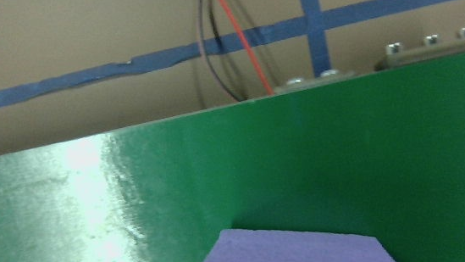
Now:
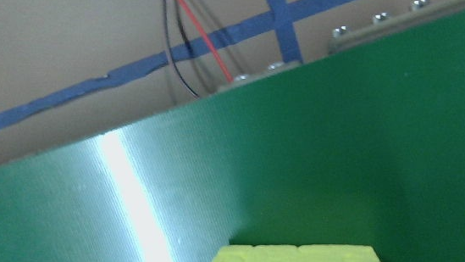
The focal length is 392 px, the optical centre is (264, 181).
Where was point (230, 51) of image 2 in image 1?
[261, 50]
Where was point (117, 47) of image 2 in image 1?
[144, 34]
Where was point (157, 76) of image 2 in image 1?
[183, 68]
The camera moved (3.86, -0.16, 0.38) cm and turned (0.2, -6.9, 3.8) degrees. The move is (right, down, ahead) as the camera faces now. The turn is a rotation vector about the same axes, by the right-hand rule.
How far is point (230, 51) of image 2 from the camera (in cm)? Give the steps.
Match in image 1: (261, 50)
Lens distortion: small
With the camera's turn undone = (261, 50) rotated by (-0.2, 6.9, -3.8) degrees = (300, 50)
Parallax in x = 300 - 230 = 70 px
Pixels from centre = 300 - 264 = 36 px
Depth = (focal length · move right - pixels from centre · move ahead) / parallax = (392 · 3.86 - 36 · 0.38) / 70 = (1513.12 - 13.68) / 70 = 1499.44 / 70 = 21.4 cm
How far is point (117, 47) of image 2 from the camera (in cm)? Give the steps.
Match in image 1: (144, 34)
Lens distortion: small
With the camera's turn undone = (144, 34) rotated by (-0.2, 6.9, -3.8) degrees = (185, 46)
Parallax in x = 185 - 117 = 68 px
Pixels from centre = 185 - 264 = -79 px
Depth = (focal length · move right - pixels from centre · move ahead) / parallax = (392 · 3.86 - (-79) · 0.38) / 68 = (1513.12 - (-30.02)) / 68 = 1543.14 / 68 = 22.7 cm
